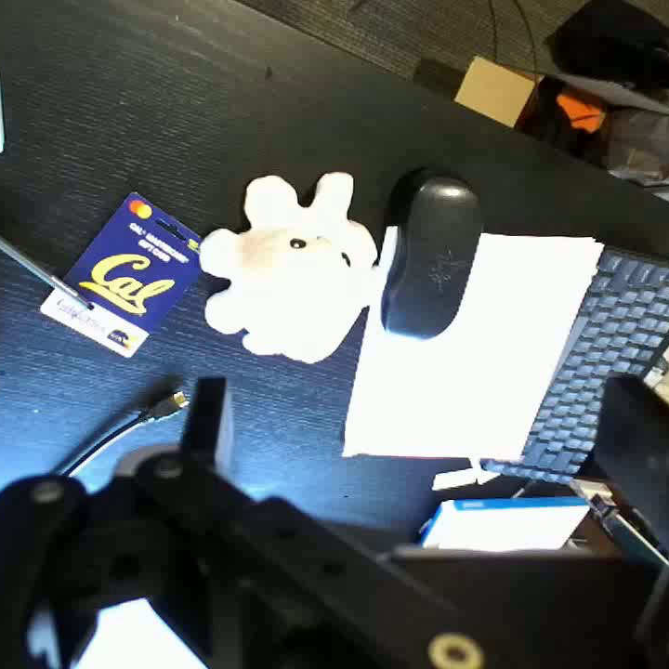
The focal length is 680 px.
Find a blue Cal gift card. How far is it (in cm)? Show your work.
Pixel: (125, 270)
Endpoints: (84, 335), (176, 219)
Apparent size = sqrt((176 - 84)^2 + (335 - 219)^2) = 148 px
Physical size: about 13.5 cm
Distance = focal length * physical size / apparent size = 680 * 13.5 / 148 = 62.0 cm
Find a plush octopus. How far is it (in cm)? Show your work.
Pixel: (288, 270)
Endpoints: (284, 180), (294, 359)
Apparent size = sqrt((294 - 284)^2 + (359 - 180)^2) = 179 px
Physical size: about 15.3 cm
Distance = focal length * physical size / apparent size = 680 * 15.3 / 179 = 58.1 cm
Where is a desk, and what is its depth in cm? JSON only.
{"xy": [111, 84], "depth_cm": 50.6}
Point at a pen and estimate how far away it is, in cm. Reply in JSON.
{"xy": [4, 243], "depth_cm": 54.1}
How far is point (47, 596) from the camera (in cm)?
8.9
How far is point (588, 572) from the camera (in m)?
0.095
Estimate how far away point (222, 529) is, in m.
0.093
